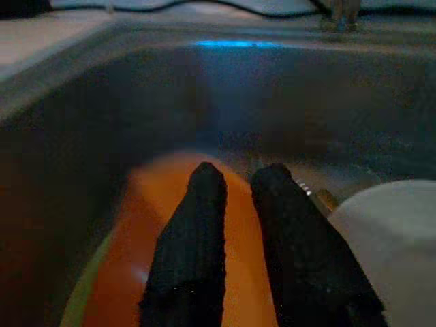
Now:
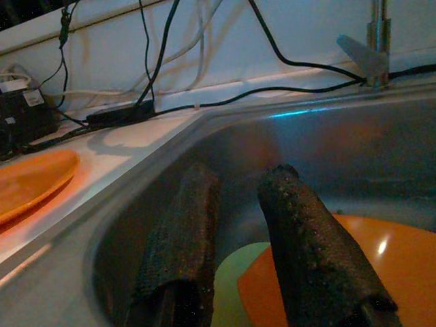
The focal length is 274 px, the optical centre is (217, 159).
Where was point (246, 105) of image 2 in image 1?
[178, 19]
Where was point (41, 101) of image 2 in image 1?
out of view
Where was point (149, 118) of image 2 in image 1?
[42, 13]
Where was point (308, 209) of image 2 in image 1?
on the gripper
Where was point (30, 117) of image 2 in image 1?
out of view
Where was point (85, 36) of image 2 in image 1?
out of view
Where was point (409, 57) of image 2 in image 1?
out of view
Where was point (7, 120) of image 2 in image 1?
out of view
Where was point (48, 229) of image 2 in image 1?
out of view
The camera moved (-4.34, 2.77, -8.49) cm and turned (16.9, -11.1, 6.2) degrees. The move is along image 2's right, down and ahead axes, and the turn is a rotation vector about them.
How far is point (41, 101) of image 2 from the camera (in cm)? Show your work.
Same point in image 1: out of view, so can't triangulate
Depth ~ 62.6 cm
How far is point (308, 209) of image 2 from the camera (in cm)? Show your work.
Same point in image 1: it moves with the camera, so can't triangulate
Depth ~ 6.9 cm
